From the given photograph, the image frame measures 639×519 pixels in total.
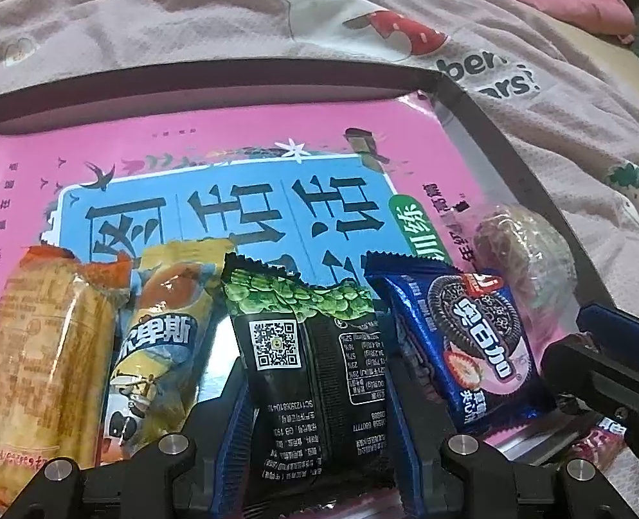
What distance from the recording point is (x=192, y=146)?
192 millimetres

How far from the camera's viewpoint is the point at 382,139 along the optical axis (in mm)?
223

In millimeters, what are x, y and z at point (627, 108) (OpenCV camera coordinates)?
(374, -186, 349)

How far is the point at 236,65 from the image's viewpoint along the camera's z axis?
0.661ft

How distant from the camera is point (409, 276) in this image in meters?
0.141

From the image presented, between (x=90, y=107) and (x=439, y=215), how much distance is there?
199 millimetres

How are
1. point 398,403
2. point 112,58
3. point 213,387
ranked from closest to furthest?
point 398,403, point 213,387, point 112,58

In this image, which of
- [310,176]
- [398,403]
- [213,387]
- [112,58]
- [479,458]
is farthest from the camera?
[112,58]

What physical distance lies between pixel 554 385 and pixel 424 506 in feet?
0.314

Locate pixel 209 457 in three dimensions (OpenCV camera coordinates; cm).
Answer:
(-2.3, 4.2, 7.4)

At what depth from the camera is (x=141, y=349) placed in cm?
10.2

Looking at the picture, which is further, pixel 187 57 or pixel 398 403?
pixel 187 57

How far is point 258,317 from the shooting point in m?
0.103

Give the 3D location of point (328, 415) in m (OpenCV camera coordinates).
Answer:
(0.002, 0.042, 0.101)

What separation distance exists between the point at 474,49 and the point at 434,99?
86 millimetres

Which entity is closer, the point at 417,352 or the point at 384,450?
the point at 384,450

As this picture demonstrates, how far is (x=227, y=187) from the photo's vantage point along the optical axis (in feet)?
0.589

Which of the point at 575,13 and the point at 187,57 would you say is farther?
the point at 575,13

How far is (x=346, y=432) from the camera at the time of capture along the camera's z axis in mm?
102

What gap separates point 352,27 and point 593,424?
318mm

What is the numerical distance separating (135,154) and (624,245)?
320mm

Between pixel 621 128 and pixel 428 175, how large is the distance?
276 mm

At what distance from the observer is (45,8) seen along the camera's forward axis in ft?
0.785
